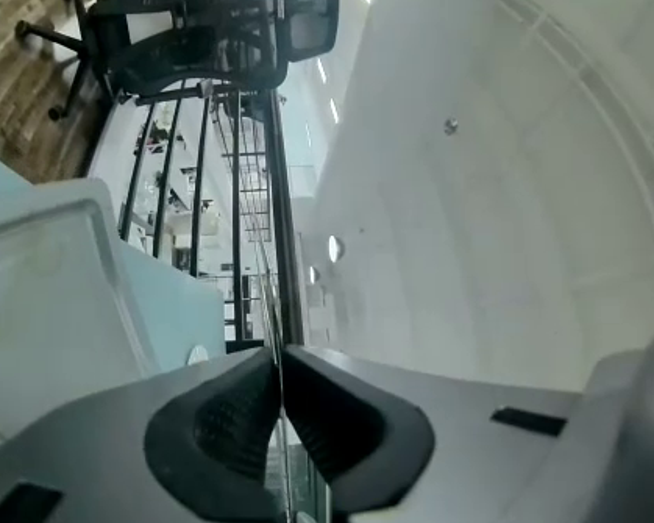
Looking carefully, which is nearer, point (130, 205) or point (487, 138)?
point (130, 205)

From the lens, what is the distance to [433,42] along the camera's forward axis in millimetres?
2048

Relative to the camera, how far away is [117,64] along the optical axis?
0.401m

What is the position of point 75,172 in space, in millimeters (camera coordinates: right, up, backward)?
(-1073, 363, -614)

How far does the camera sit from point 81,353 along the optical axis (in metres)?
0.126

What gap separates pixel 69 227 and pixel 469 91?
3.734 m

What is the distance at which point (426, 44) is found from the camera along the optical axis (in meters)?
2.078

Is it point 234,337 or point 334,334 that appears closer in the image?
point 234,337

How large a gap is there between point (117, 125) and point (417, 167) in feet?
12.725

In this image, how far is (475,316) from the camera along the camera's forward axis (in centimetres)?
304.7

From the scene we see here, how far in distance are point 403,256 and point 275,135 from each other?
3.611 metres

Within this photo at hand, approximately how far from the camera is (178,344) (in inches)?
12.65

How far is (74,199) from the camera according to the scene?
0.357 ft

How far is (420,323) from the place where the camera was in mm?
3983

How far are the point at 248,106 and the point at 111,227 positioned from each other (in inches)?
148.88

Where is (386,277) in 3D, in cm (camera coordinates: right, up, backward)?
(114.7, -30.9, -466.4)

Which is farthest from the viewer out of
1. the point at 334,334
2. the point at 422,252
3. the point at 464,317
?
the point at 334,334
